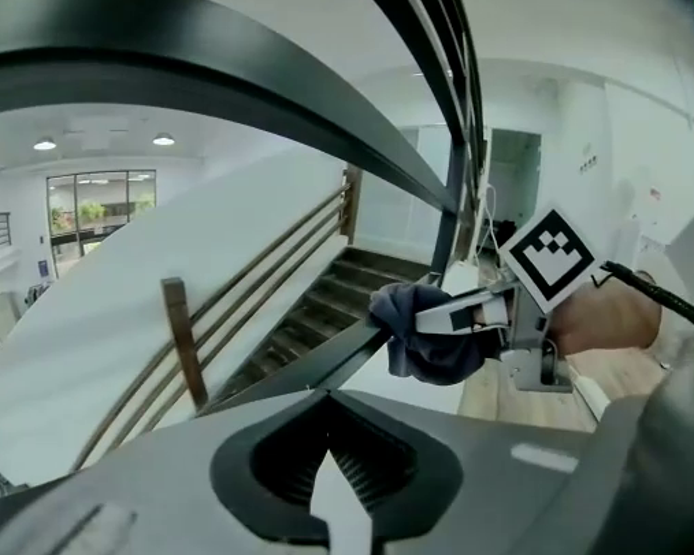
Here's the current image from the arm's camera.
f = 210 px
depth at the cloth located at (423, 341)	0.23 metres
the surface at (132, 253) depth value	0.87 metres
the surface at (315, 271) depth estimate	2.24 metres
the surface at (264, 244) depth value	1.68 metres
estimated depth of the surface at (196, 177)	5.48 metres
